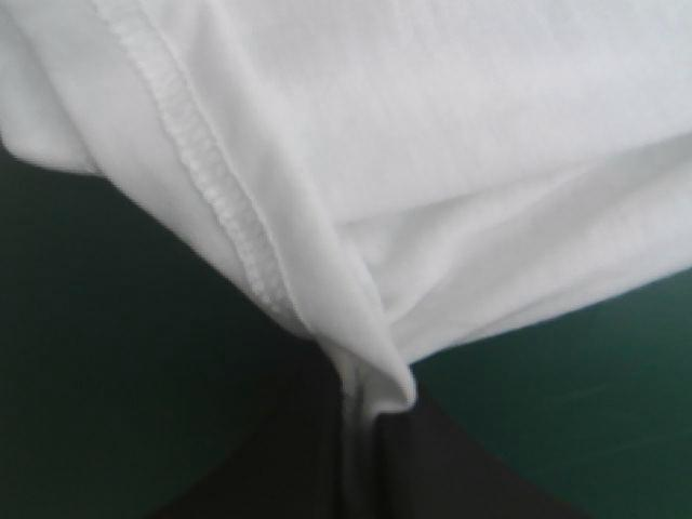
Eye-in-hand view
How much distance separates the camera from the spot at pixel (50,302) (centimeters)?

11.1

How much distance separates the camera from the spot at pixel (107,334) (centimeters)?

11.3

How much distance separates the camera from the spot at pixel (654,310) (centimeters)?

11.7

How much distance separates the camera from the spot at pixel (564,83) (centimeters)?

9.8

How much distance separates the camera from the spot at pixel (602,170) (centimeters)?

10.9

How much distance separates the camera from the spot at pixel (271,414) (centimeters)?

8.6

